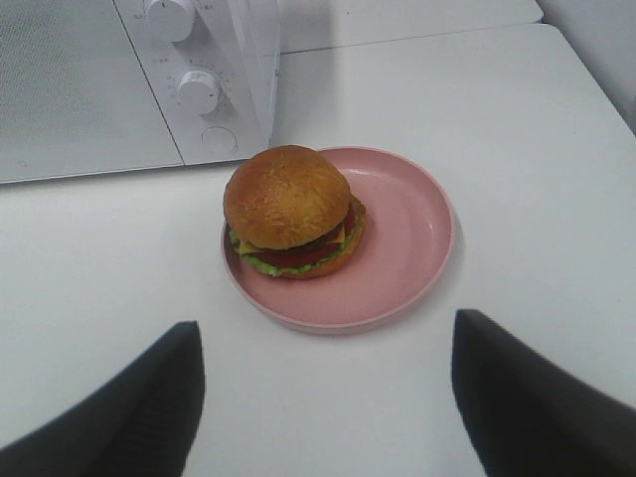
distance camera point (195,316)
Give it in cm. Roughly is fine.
32 centimeters.
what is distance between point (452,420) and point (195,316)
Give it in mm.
167 millimeters.
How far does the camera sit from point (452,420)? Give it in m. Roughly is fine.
0.27 meters.
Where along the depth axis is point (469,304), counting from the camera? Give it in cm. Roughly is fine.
31 centimeters.
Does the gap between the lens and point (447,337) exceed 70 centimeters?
No.
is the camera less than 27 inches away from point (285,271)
Yes.
